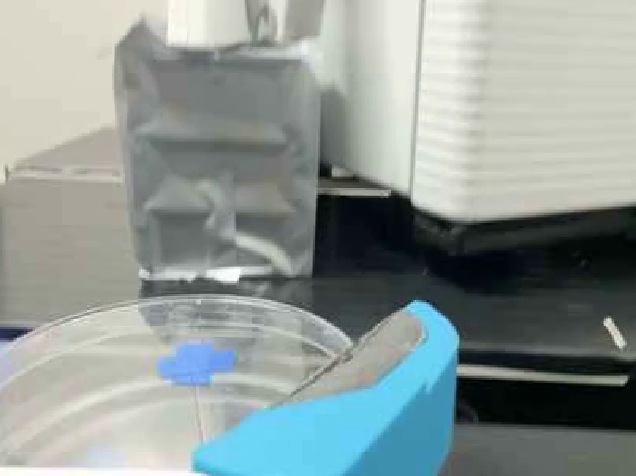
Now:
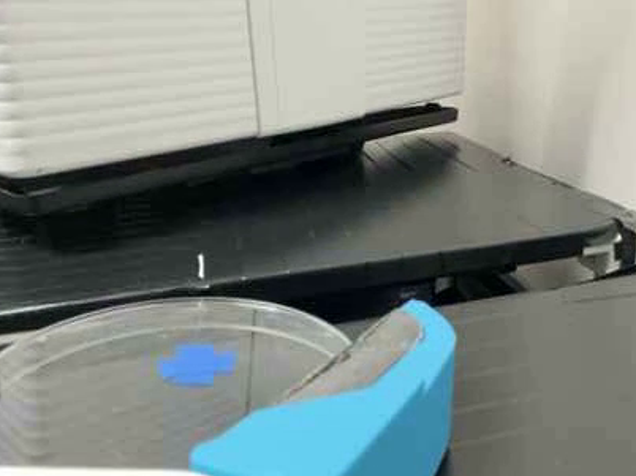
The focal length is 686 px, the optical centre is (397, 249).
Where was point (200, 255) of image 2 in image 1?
[607, 321]
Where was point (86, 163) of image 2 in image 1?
[511, 215]
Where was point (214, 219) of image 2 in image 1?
[599, 281]
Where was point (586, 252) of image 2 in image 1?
out of view
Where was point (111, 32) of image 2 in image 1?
[561, 97]
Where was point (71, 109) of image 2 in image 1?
[514, 166]
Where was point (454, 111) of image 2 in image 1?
out of view
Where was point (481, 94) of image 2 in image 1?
out of view
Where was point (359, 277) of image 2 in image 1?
out of view
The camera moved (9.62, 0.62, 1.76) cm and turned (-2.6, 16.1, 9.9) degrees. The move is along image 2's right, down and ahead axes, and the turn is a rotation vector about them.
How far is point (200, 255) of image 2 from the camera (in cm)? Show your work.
In image 1: (607, 321)
Lens distortion: small
Corrected for the turn = (607, 321) rotated by (2.6, -16.1, -9.9) degrees = (415, 268)
Disparity in x = 415 - 200 = 215 px
Pixels from centre = 415 - 397 = 18 px
Depth = (focal length * move right - pixels from centre * move ahead) / disparity = (686 * 9.62 - 18 * 1.76) / 215 = (6599.32 - 31.68) / 215 = 6567.64 / 215 = 30.5 cm
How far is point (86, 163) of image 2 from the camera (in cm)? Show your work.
In image 1: (511, 215)
Lens distortion: small
Corrected for the turn = (511, 215) rotated by (2.6, -16.1, -9.9) degrees = (308, 182)
Disparity in x = 308 - 86 = 222 px
Pixels from centre = 308 - 397 = -89 px
Depth = (focal length * move right - pixels from centre * move ahead) / disparity = (686 * 9.62 - (-89) * 1.76) / 222 = (6599.32 - (-156.64)) / 222 = 6755.96 / 222 = 30.4 cm
